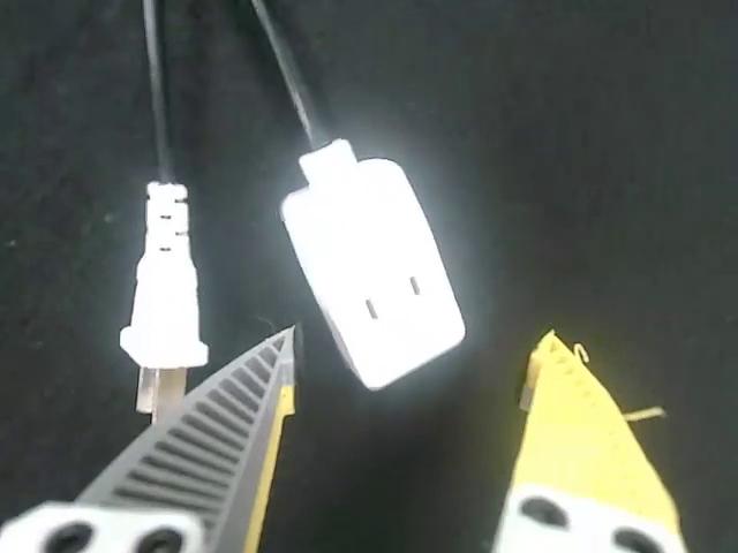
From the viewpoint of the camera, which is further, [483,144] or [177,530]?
[483,144]

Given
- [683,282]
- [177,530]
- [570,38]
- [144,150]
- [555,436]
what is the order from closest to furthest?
[177,530] < [555,436] < [144,150] < [570,38] < [683,282]

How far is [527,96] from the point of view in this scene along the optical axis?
14.1 centimetres

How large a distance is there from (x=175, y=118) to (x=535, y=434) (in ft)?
0.329

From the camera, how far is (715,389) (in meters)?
0.179

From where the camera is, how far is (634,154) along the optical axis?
15.4 cm

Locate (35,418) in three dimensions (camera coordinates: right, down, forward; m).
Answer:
(-0.077, 0.036, 0.126)

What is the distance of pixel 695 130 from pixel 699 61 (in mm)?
20

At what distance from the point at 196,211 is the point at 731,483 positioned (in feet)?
0.683

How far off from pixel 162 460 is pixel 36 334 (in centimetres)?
5.9

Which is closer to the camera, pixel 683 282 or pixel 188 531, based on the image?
pixel 188 531

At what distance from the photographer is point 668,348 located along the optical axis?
0.171 meters

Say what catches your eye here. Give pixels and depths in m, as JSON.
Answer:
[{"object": "black cloth", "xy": [600, 138], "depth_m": 0.150}, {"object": "white socket block", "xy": [369, 265], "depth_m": 0.124}, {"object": "white two-prong plug", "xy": [165, 304], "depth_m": 0.117}]

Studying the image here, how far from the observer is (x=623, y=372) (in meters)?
0.169

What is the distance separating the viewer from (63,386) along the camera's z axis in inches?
4.98

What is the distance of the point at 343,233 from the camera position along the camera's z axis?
12.1 cm

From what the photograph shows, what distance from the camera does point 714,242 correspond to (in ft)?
0.551

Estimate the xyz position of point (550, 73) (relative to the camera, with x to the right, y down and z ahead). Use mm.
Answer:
(52, -52, 141)
